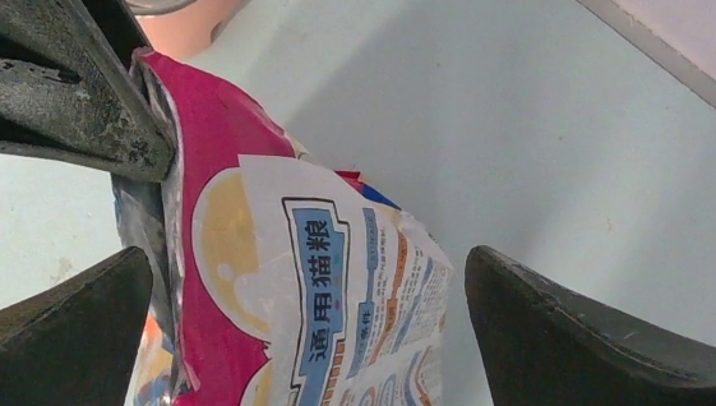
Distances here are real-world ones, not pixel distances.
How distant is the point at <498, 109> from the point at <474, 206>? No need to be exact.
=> 84 mm
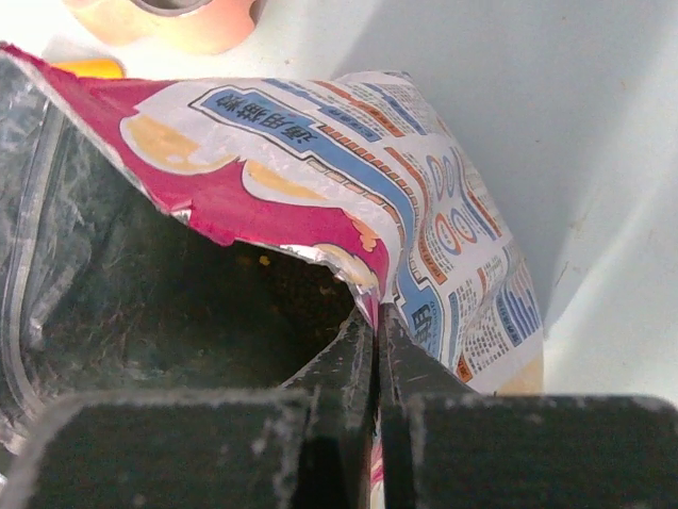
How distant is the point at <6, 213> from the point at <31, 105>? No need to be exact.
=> 43 mm
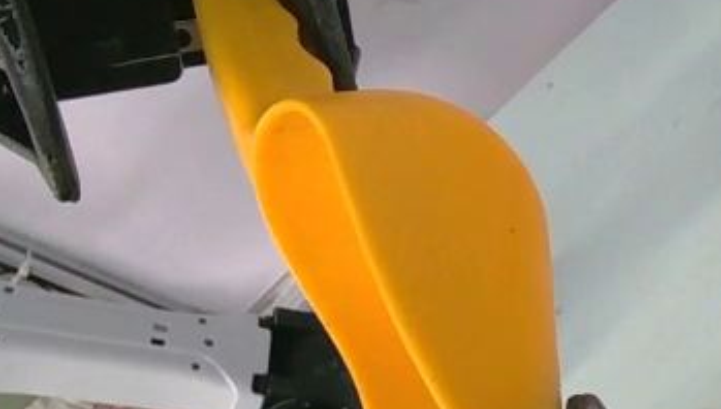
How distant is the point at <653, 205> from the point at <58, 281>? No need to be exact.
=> 590 mm
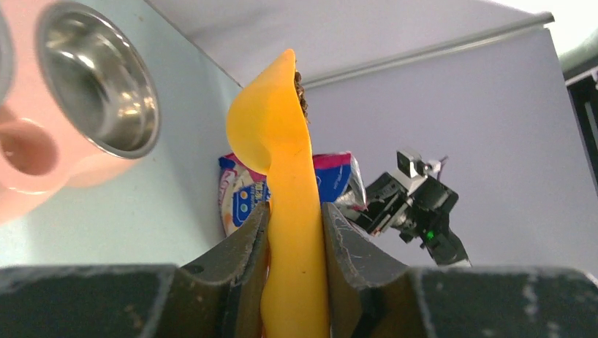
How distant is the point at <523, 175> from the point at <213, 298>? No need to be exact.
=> 1114 mm
